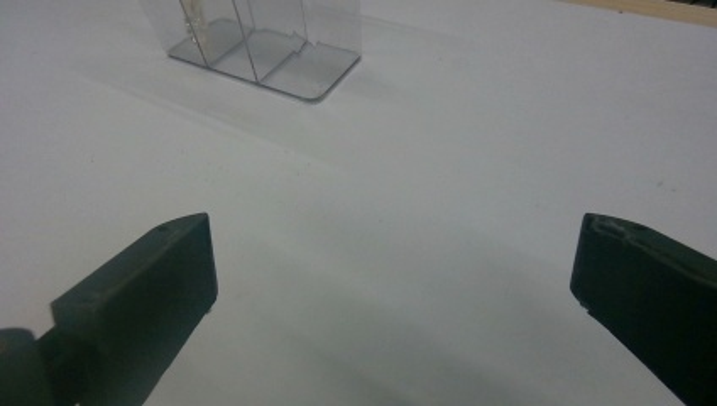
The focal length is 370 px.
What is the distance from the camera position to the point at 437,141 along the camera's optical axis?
7.57 inches

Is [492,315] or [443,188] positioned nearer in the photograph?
[492,315]

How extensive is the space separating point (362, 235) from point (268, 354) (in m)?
0.059

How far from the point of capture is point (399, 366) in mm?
125

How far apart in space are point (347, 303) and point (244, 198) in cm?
7.2

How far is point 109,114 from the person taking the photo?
218mm

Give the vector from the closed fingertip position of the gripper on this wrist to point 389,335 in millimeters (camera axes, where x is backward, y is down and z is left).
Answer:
(-19, 41, -3)

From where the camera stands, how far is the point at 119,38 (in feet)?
0.898

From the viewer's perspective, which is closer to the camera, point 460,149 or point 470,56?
point 460,149

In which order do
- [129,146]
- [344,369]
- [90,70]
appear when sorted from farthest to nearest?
[90,70] > [129,146] > [344,369]

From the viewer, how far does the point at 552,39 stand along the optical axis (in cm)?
24.8

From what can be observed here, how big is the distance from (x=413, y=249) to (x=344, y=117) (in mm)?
91

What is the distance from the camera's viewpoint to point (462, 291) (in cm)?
14.1

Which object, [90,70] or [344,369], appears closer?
[344,369]

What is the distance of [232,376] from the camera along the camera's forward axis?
0.406ft

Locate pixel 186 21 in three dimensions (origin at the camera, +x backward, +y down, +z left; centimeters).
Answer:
(-21.5, -10.7, 10.1)

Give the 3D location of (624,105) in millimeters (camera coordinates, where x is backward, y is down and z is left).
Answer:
(-204, -54, -149)

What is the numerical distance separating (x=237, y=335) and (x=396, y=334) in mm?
57

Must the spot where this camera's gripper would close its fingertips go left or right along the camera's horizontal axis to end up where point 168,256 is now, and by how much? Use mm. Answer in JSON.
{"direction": "left", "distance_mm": 45}

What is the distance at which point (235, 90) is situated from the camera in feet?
0.745

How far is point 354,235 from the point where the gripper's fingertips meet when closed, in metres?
0.047

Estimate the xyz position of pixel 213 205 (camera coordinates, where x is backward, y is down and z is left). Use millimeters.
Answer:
(-170, 1, 67)

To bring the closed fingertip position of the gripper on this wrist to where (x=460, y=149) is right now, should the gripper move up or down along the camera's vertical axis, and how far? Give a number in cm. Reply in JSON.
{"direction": "up", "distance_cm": 3.3}

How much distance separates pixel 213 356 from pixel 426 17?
26.2 cm

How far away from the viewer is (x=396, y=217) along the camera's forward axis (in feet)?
0.535

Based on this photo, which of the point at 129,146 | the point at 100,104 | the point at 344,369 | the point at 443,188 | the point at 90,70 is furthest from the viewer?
the point at 90,70

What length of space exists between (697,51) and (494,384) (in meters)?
0.254
